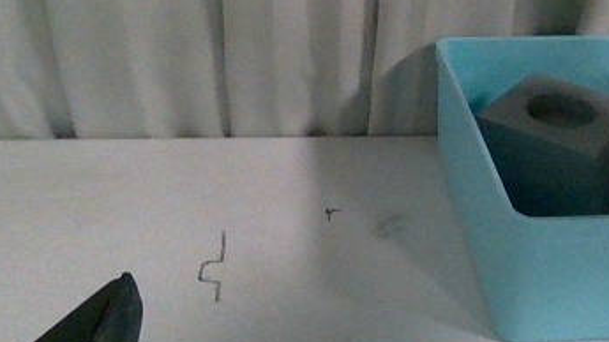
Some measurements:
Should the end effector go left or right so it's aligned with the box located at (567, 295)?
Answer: right
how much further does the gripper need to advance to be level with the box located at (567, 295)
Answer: 0.226 m
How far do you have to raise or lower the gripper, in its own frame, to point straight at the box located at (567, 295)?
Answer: 0.210 m down
